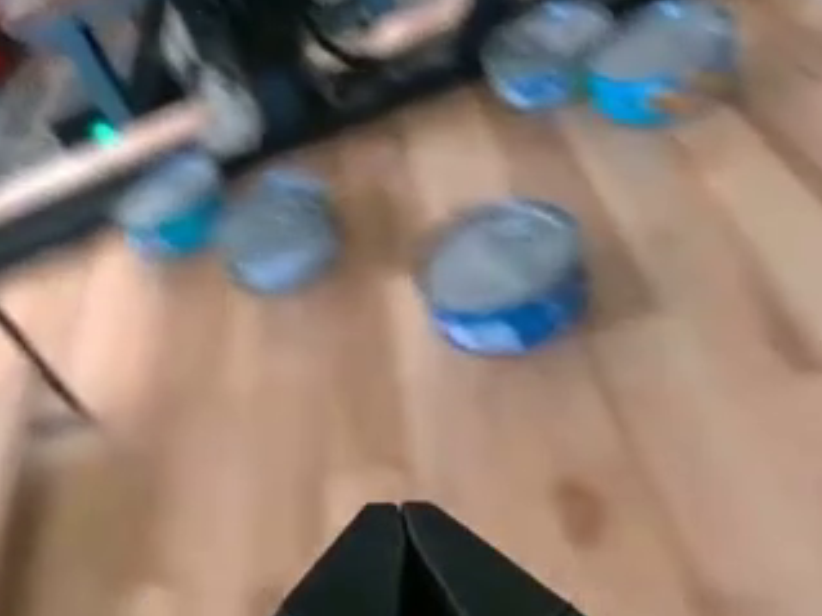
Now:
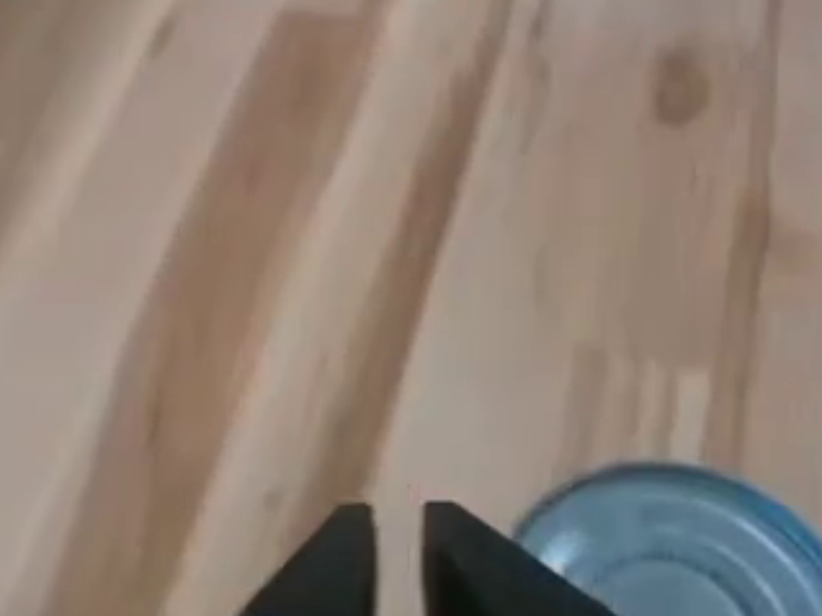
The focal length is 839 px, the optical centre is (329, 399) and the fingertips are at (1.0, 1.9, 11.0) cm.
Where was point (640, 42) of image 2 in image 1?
[531, 485]
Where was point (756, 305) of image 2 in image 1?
out of view
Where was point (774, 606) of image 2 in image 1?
out of view
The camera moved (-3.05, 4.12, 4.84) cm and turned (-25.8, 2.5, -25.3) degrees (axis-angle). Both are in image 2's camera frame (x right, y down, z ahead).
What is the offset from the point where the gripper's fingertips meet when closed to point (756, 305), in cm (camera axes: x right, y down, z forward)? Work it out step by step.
Match in image 1: out of view, so can't triangulate
Estimated depth ≈ 25.3 cm
Right of the camera = (x − centre x) × depth ÷ focal length = (756 − 329) × 25.3 ÷ 839 = 12.9 cm
Down from the camera = (y − centre y) × depth ÷ focal length = (305 − 399) × 25.3 ÷ 839 = -2.8 cm
From the fingertips = (right, down, depth) − fingertips = (12.9, -2.8, 25.3) − (1.0, 1.9, 11.0) = (11.9, -4.7, 14.3) cm
If I closed now, would that point be between the fingertips? no
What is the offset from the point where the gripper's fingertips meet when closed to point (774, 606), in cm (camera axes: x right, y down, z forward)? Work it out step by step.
Match in image 1: out of view, so can't triangulate
Estimated depth ≈ 18.3 cm
Right of the camera = (x − centre x) × depth ÷ focal length = (774 − 329) × 18.3 ÷ 839 = 9.7 cm
Down from the camera = (y − centre y) × depth ÷ focal length = (606 − 399) × 18.3 ÷ 839 = 4.5 cm
From the fingertips = (right, down, depth) − fingertips = (9.7, 4.5, 18.3) − (1.0, 1.9, 11.0) = (8.7, 2.6, 7.3) cm
If I closed now, would that point be between the fingertips? no
